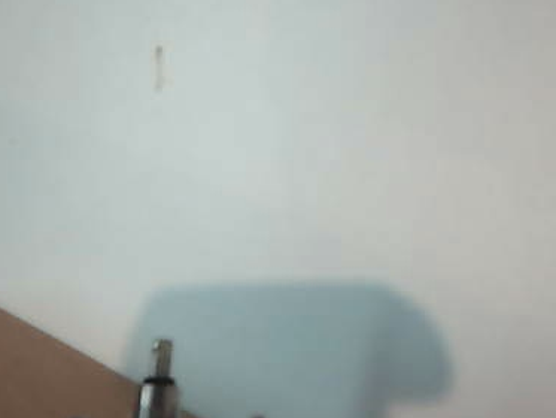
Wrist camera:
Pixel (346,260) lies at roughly 18.0 centimeters from the camera.
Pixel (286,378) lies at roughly 18.2 centimeters from the camera.
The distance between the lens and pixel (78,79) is 20.6 centimeters.
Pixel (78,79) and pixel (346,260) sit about 10.0 centimeters from each other.
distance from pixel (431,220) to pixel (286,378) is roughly 5.6 centimeters
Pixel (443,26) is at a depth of 17.8 centimeters.
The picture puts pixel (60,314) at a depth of 20.1 centimeters.
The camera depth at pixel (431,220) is 17.5 centimeters.
